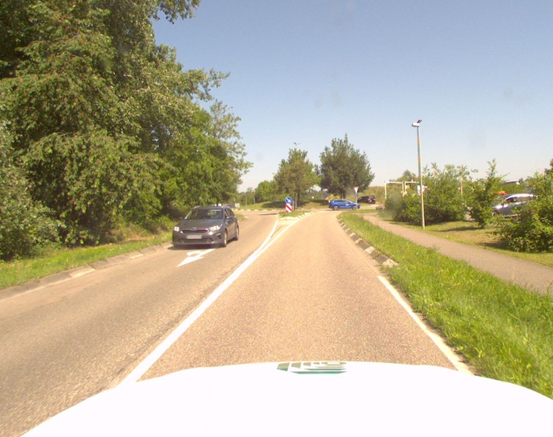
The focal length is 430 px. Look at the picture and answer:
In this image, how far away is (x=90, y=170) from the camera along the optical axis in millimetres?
15476

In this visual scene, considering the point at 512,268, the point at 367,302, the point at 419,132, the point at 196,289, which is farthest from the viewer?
the point at 419,132

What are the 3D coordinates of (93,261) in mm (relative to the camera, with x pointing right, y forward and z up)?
(-4394, 10764, -1009)

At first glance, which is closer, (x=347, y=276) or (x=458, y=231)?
(x=347, y=276)

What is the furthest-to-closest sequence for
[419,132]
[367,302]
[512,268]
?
[419,132] > [512,268] > [367,302]

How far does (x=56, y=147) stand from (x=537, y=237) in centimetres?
1671

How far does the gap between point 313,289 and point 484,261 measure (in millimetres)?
5806

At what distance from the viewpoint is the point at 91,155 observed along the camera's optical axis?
622 inches

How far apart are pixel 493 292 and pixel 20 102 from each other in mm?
15914

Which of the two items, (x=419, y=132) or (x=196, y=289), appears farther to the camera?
(x=419, y=132)

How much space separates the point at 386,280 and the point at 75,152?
1173 cm

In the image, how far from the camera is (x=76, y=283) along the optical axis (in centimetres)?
856

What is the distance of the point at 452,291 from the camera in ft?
20.3

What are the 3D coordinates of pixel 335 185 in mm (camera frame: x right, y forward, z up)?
(9635, 67950, 5342)

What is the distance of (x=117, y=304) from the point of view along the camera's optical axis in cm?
673

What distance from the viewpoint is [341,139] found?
239 ft

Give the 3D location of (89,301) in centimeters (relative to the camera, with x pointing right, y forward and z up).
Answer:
(-287, 693, -126)

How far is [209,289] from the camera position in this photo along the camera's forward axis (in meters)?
7.69

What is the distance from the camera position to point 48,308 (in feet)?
21.5

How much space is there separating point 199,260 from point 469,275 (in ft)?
21.8

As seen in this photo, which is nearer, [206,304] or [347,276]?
[206,304]

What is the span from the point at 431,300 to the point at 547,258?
25.0ft

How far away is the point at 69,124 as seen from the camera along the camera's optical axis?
1654 centimetres
